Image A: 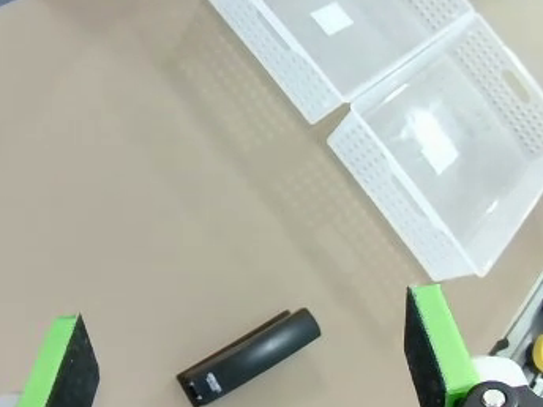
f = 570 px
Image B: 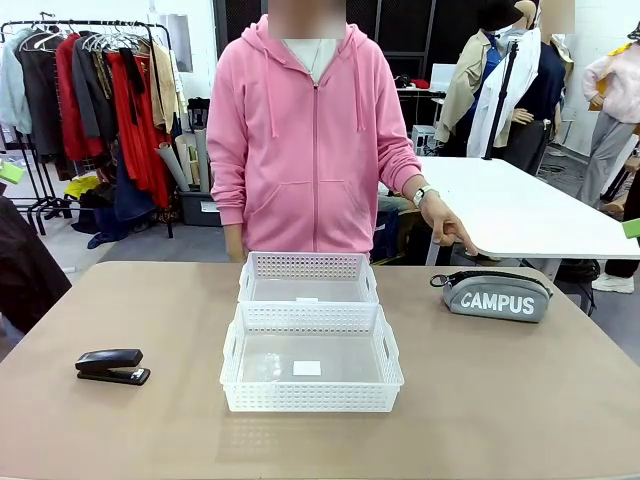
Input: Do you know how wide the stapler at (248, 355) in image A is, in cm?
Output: Approximately 3.2 cm.
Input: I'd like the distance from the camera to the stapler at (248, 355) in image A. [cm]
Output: Approximately 43.6 cm.
